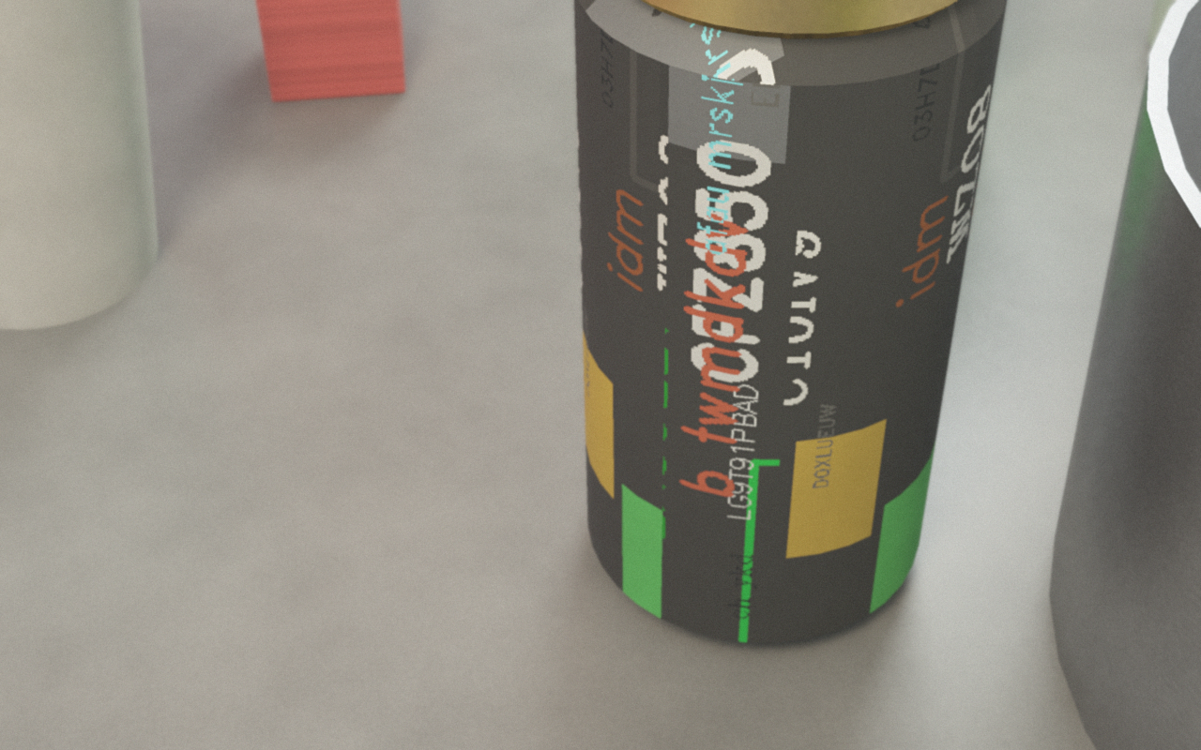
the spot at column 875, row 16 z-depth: 9.4 in.
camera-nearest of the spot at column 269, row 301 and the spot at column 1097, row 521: The spot at column 1097, row 521.
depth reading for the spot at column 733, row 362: 10.9 in.
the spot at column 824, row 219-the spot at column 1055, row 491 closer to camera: The spot at column 824, row 219.
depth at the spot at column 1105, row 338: 11.4 in.
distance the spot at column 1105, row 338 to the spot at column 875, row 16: 3.3 in.
